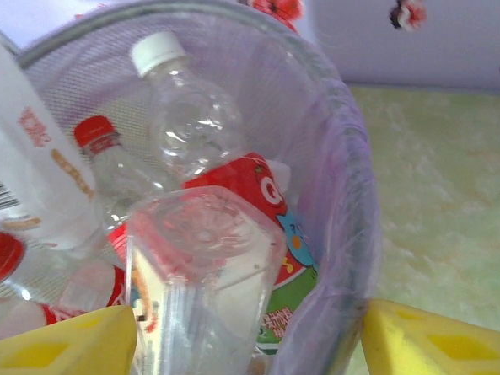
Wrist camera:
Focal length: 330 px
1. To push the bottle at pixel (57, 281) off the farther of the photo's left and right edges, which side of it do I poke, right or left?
left
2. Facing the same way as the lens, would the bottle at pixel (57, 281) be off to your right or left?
left
